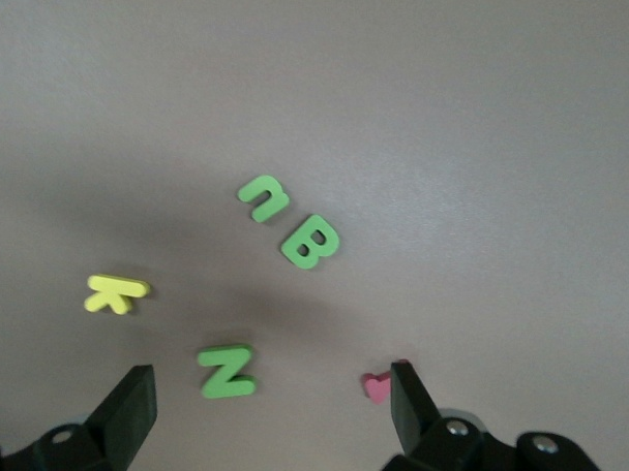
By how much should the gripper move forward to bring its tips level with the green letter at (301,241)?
0.077 metres.
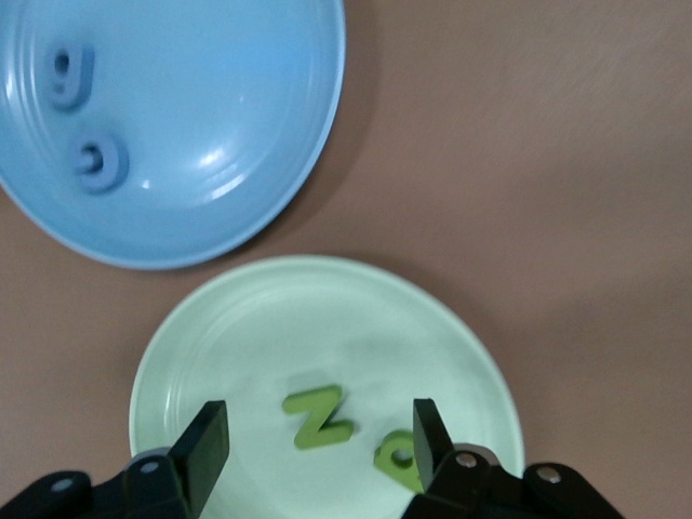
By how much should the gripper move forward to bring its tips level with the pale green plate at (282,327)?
0.063 metres.
